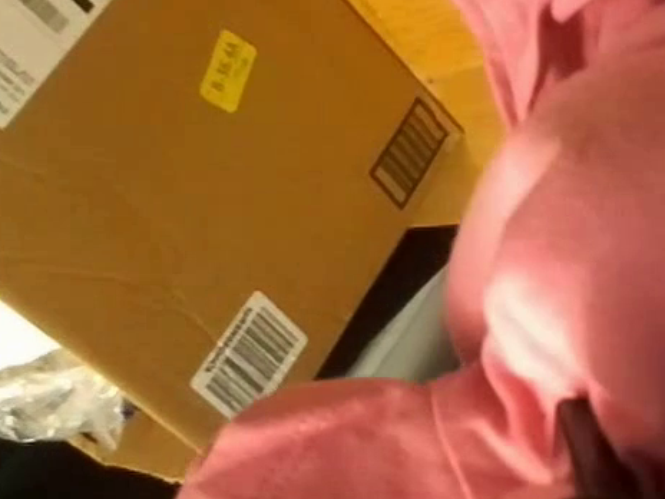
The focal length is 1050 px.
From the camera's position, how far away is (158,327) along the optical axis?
62.6cm

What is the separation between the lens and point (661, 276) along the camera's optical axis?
0.150m

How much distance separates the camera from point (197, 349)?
0.637m

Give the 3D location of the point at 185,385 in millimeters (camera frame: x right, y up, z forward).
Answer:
(-86, -81, 630)

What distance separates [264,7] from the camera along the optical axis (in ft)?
2.292

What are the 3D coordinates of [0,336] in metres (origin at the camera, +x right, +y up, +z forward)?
(-0.214, -0.058, 0.710)

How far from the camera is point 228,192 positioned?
0.665 metres

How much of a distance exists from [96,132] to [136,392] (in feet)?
0.492

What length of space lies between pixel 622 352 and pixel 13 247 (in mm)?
490

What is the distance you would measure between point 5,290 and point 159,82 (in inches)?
6.12

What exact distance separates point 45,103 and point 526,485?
0.500 meters

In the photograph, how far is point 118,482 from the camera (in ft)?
3.376

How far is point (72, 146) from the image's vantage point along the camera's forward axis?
614mm

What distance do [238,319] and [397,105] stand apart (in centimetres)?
20.2

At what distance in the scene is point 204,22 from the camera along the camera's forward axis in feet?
2.202

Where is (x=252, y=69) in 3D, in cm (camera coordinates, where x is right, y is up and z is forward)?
(-4.9, 11.3, 68.7)

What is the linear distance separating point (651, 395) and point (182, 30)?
555mm

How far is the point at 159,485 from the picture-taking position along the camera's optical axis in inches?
41.58
